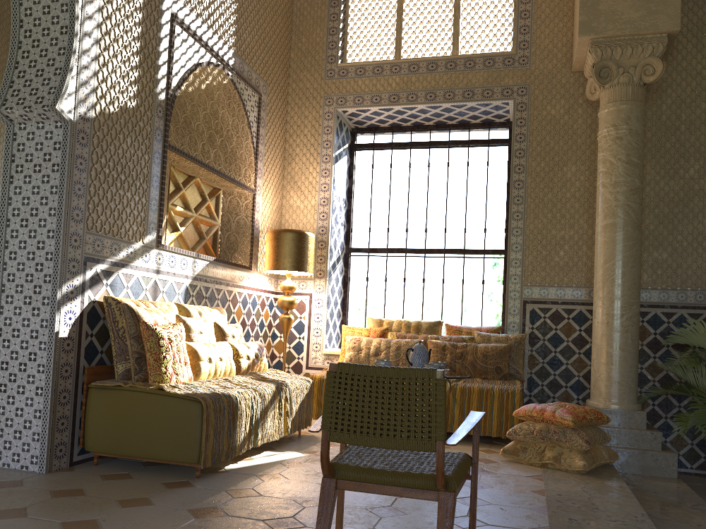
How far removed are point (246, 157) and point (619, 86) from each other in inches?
202

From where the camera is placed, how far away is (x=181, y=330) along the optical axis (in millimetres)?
6204

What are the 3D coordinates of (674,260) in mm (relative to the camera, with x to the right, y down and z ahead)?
(4486, -51, 8753)

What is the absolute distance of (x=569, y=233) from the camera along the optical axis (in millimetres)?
9173

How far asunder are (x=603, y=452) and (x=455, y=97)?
567 cm

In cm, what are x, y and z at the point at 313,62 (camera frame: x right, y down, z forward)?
(-66, -335, 1058)

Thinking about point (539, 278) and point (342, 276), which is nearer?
point (539, 278)

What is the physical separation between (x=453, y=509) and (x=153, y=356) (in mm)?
3522

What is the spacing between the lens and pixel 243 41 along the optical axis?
355 inches

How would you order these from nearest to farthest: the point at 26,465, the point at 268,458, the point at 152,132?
the point at 26,465 → the point at 268,458 → the point at 152,132

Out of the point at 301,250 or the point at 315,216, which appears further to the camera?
the point at 315,216

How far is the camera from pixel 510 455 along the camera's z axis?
6.85 meters

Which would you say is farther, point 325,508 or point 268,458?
point 268,458

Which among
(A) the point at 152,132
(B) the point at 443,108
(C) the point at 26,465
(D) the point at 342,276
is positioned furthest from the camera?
(D) the point at 342,276

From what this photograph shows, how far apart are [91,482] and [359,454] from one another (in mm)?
2765

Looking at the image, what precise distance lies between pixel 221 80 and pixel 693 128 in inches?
258

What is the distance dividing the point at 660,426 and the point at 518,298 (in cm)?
260

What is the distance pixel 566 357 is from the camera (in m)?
8.98

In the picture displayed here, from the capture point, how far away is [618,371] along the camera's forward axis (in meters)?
7.92

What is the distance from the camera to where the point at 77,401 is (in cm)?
571

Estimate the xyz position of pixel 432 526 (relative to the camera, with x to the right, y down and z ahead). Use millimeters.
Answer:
(569, 1878, 4382)

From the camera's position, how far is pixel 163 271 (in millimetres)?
7072

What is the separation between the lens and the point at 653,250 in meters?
8.84
